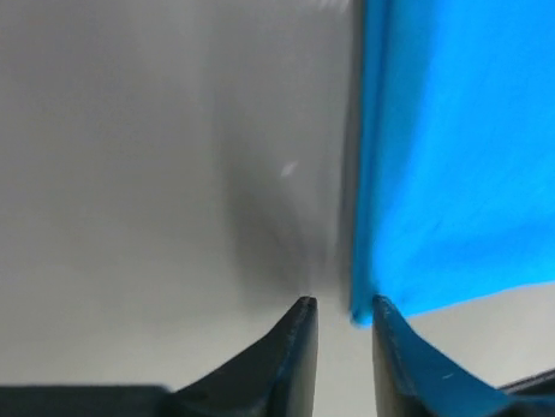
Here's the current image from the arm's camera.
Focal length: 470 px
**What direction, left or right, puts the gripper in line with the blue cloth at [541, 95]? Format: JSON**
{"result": "right"}

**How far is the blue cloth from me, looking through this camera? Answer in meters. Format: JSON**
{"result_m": 0.133}

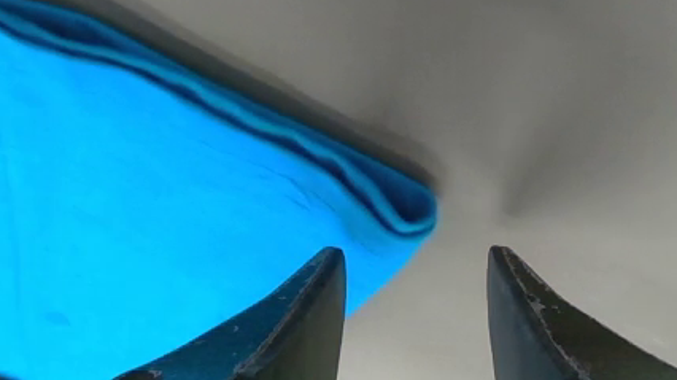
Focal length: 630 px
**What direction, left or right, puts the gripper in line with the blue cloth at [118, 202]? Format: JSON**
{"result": "left"}

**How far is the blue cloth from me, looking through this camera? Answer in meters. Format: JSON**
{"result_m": 0.182}

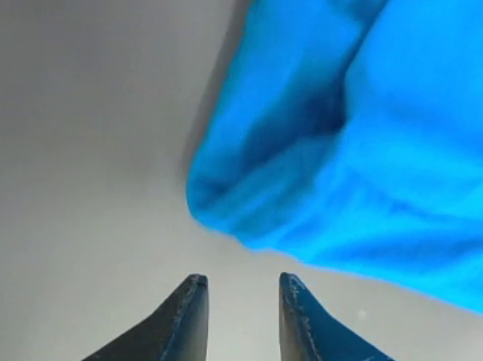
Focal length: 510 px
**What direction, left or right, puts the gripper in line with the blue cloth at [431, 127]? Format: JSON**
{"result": "right"}

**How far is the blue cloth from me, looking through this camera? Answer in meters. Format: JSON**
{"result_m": 0.178}

